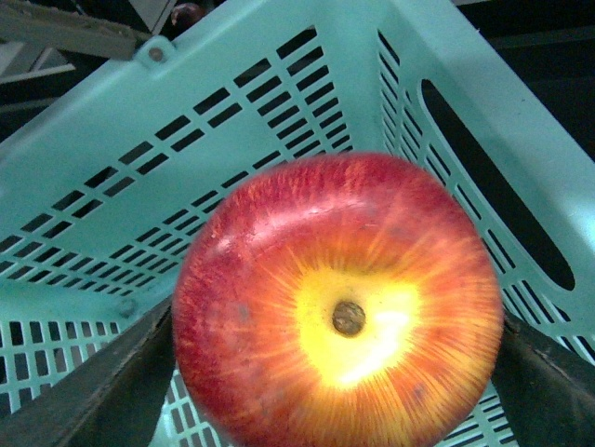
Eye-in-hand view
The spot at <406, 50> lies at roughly 0.176 metres from the camera.
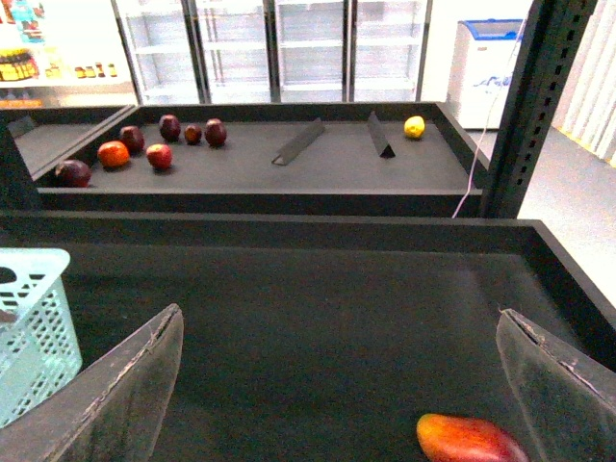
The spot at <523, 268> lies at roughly 0.735 metres from the camera.
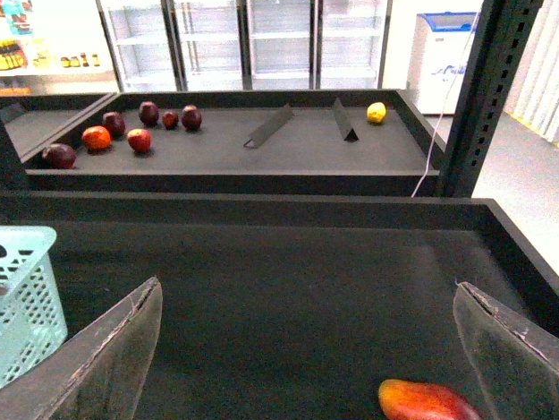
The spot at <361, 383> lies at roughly 0.484 metres from the camera.
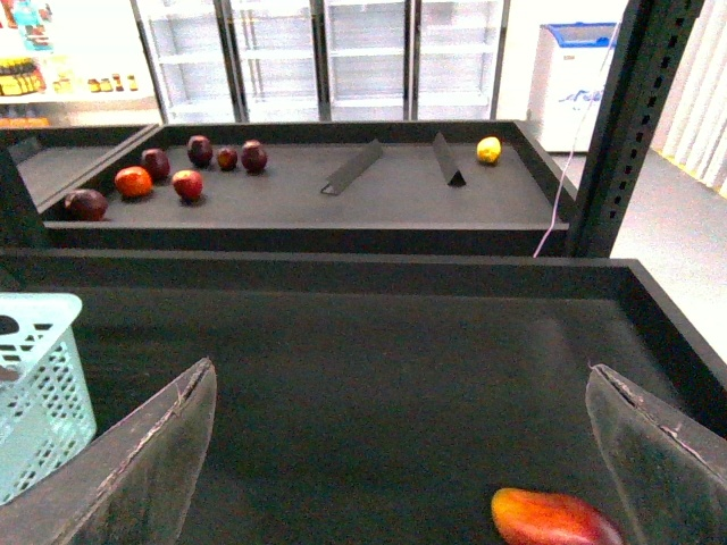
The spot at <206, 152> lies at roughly 1.392 metres from the camera.
